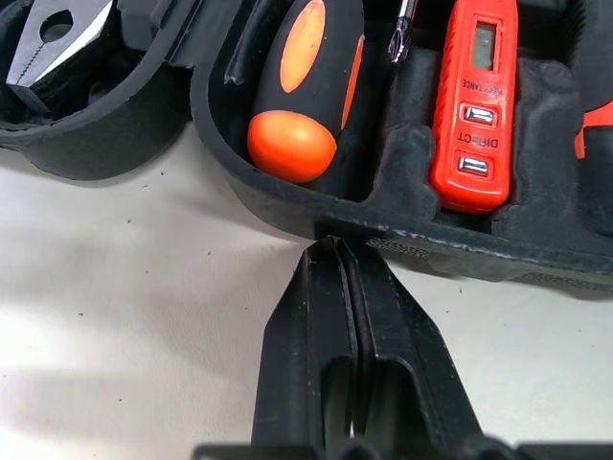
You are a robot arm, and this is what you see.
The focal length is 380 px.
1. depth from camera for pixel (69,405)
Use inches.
Approximately 3.5 in.
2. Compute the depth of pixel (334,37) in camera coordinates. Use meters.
Around 0.091 m.
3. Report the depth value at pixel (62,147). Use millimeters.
It's about 87 mm away.
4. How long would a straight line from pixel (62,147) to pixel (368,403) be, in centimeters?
Estimated: 8.6 cm.
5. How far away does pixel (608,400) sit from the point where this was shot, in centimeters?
It's about 8.8 cm away.
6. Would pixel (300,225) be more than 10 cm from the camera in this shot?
No.
